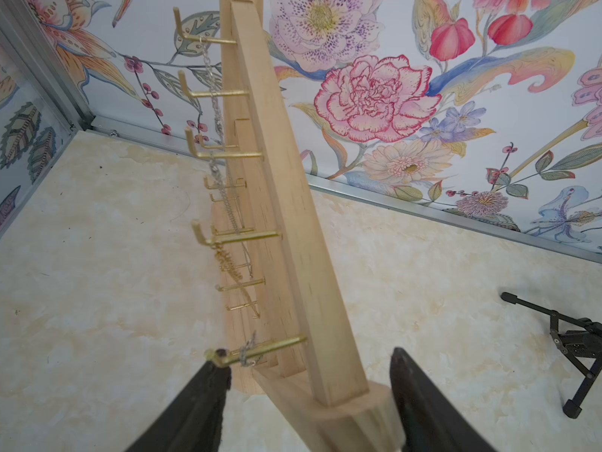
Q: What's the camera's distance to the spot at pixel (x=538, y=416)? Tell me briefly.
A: The estimated depth of the spot at pixel (x=538, y=416) from the camera is 36.3 centimetres.
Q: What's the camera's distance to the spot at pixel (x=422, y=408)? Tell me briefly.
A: The estimated depth of the spot at pixel (x=422, y=408) from the camera is 6.9 centimetres.
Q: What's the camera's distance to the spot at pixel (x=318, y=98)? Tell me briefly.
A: The estimated depth of the spot at pixel (x=318, y=98) from the camera is 34.1 centimetres.
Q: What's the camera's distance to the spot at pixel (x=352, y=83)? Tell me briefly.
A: The estimated depth of the spot at pixel (x=352, y=83) from the camera is 31.5 centimetres.
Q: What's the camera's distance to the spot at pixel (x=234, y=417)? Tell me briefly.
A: The estimated depth of the spot at pixel (x=234, y=417) from the camera is 29.6 centimetres.
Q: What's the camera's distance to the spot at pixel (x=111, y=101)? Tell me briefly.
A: The estimated depth of the spot at pixel (x=111, y=101) from the camera is 41.6 centimetres.
